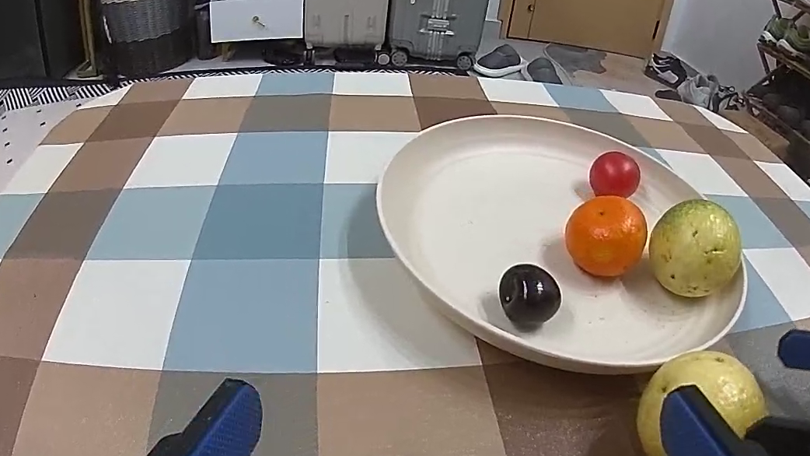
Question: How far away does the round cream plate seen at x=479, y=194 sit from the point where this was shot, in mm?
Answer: 270

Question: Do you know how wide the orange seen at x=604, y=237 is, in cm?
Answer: 4.0

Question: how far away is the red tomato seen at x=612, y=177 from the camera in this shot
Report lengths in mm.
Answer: 275

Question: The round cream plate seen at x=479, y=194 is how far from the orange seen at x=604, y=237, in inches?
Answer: 3.3

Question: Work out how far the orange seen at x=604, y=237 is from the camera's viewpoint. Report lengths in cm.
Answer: 21.4

